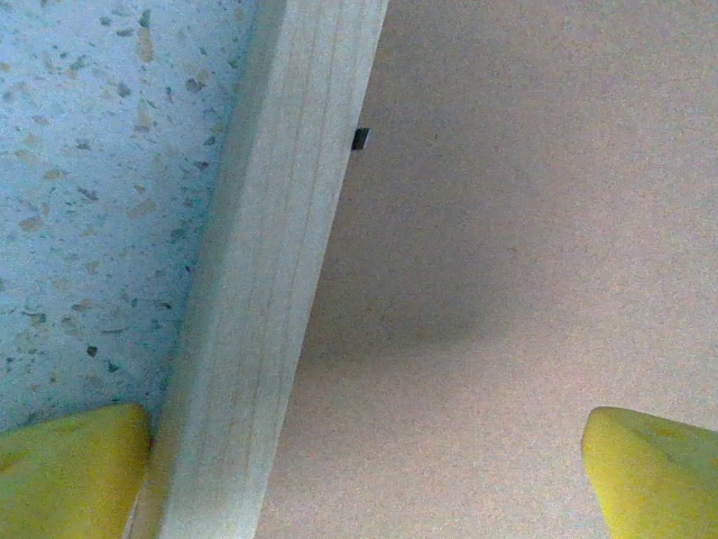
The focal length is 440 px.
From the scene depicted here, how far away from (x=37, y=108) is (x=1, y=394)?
53 millimetres

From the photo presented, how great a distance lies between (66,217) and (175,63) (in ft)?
0.120

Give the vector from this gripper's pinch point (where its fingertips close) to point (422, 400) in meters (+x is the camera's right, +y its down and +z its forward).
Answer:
(0.017, 0.005, 0.036)

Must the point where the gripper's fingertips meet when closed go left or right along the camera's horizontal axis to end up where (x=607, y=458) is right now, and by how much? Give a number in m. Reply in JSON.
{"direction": "right", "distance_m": 0.047}

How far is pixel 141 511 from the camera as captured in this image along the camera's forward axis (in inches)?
3.49

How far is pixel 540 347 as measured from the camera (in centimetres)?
15.1

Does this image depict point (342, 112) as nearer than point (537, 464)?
Yes

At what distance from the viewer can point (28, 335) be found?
81 mm

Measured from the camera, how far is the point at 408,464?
13.0cm

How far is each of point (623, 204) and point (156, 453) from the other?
6.66 inches

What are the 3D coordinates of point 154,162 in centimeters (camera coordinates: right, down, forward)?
(-4.1, -2.1, 8.7)

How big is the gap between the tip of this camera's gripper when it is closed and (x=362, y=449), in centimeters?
3.3

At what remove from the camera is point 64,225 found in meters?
0.082

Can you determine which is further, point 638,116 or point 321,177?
point 638,116

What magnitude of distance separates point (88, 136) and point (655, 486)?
117mm

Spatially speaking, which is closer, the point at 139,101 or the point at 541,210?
the point at 139,101

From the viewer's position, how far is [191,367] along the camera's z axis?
82 millimetres

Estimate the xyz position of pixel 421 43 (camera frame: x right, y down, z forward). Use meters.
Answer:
(0.016, -0.059, 0.113)

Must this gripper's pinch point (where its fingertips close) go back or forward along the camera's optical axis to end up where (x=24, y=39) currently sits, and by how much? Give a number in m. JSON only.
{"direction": "back", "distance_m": 0.018}

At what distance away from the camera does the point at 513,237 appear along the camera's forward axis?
13.7 centimetres

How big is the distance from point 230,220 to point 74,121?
3.5cm

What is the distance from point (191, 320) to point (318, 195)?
3.5 cm

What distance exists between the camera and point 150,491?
0.286 feet

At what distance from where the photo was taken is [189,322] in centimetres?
8.7

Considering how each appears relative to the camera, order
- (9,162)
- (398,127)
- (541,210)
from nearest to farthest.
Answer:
1. (9,162)
2. (398,127)
3. (541,210)

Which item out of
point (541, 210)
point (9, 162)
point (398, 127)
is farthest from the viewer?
point (541, 210)

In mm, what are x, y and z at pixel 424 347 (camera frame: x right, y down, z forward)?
(19, 23, 127)
